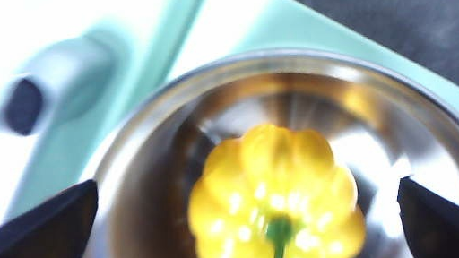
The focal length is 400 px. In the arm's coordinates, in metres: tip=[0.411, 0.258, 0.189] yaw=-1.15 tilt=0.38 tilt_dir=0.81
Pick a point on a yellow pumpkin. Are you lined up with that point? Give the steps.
Yellow pumpkin: pixel (275, 217)
Spot straight below the gripper: (264, 163)
Offset right in the image ≈ 0.006 m
Offset up in the image ≈ -0.021 m
Image right, in the arm's axes = (cos(yaw), sin(yaw)) = (cos(-1.15), sin(-1.15)) = (0.408, -0.913)
Image up, in the arm's axes = (-sin(yaw), cos(yaw)) = (0.913, 0.408)
Move = offset right · image right + offset up · image up = 0.006 · (0.408, -0.913) + (-0.021) · (0.913, 0.408) = (-0.017, -0.014) m
Goal = tip + move = (0.411, 0.258) + (-0.017, -0.014) = (0.394, 0.244) m
Distance to move = √((-0.017)² + (-0.014)²) = 0.022 m
Lined up (within 0.02 m)? 0.022 ≥ 0.02, so no
